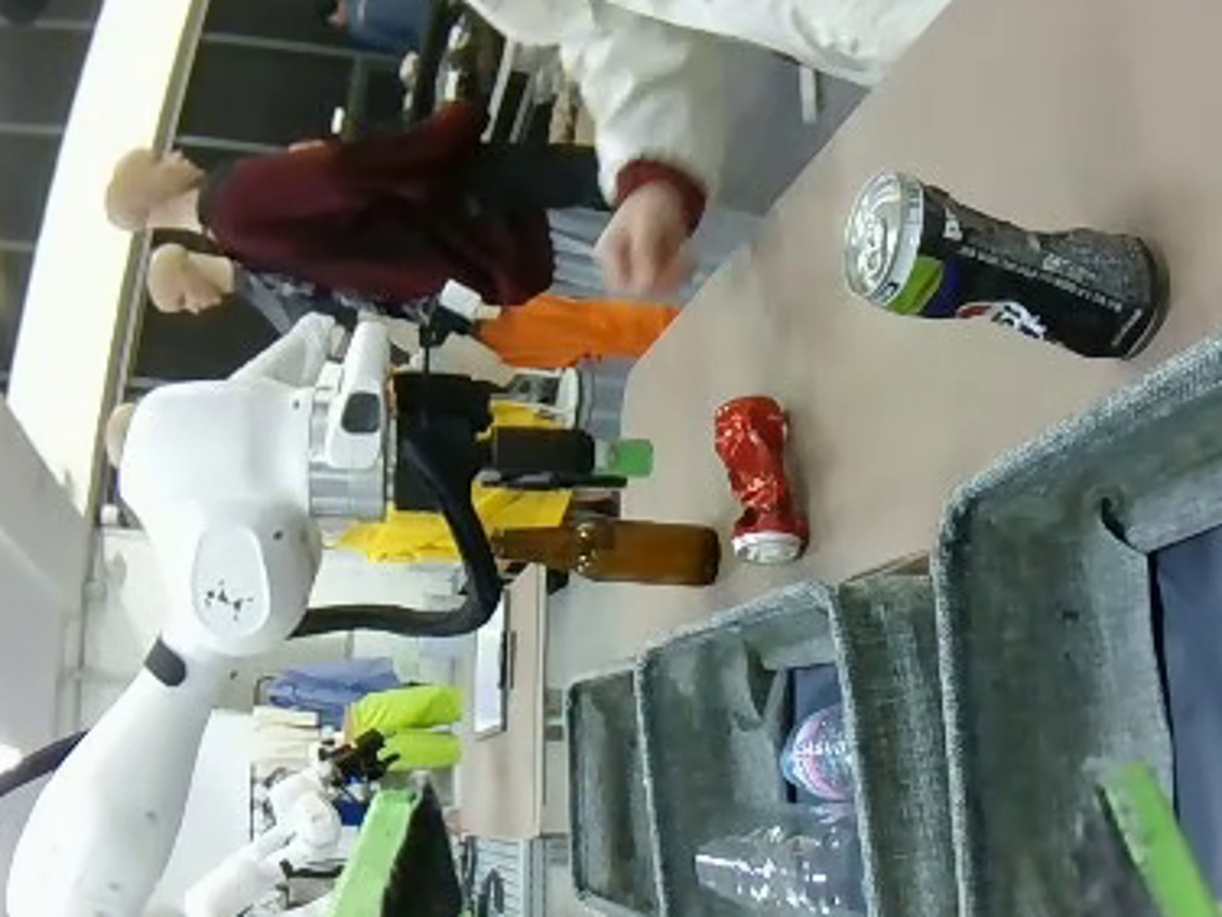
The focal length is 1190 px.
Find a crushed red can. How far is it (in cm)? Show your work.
Pixel: (771, 534)
Opposite edges: (747, 396), (774, 560)
Span in the image = sqrt((774 - 747)**2 + (560 - 396)**2) = 166 px
Physical span ~ 12.3 cm
Depth = focal length * physical span / span in the image = 1190 * 12.3 / 166 = 88.2 cm
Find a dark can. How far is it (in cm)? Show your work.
Pixel: (1080, 291)
Opposite edges: (845, 229), (1162, 314)
Span in the image = sqrt((1162 - 845)**2 + (314 - 229)**2) = 328 px
Physical span ~ 14.1 cm
Depth = focal length * physical span / span in the image = 1190 * 14.1 / 328 = 51.2 cm
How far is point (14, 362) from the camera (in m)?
4.777
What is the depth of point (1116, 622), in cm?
47.8
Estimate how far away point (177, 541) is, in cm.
68.5
